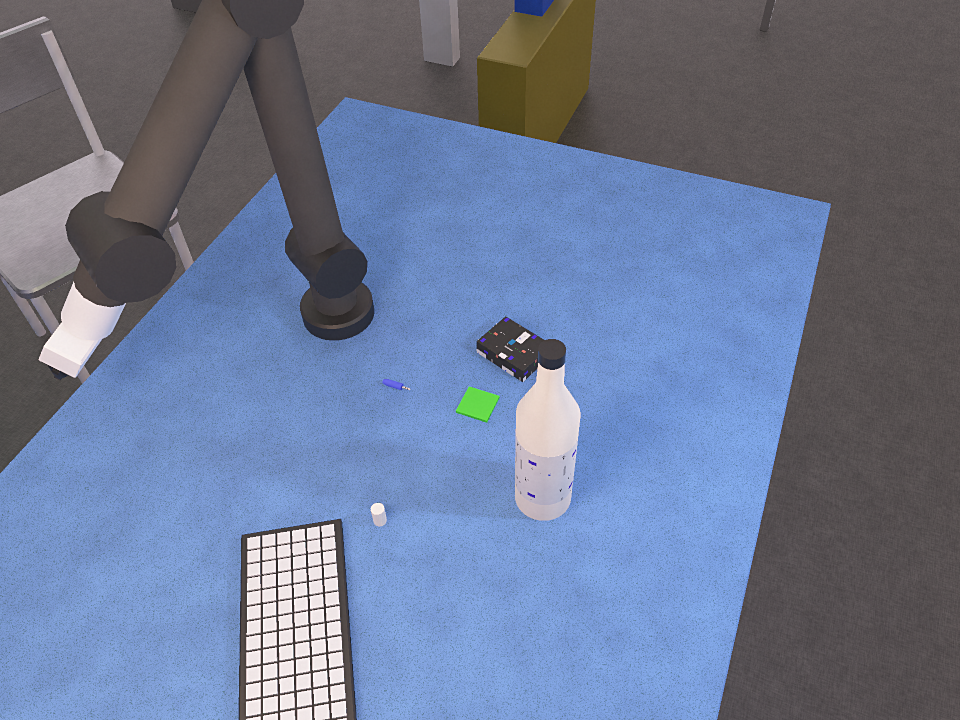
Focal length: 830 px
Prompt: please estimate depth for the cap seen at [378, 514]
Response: about 108 cm

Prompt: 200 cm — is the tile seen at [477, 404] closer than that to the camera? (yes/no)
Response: yes

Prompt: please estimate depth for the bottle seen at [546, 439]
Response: about 96 cm

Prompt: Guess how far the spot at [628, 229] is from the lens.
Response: about 147 cm

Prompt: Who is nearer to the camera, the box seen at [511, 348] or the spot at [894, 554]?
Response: the box seen at [511, 348]

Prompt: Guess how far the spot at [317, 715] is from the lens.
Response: about 93 cm

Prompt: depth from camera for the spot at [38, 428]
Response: about 230 cm

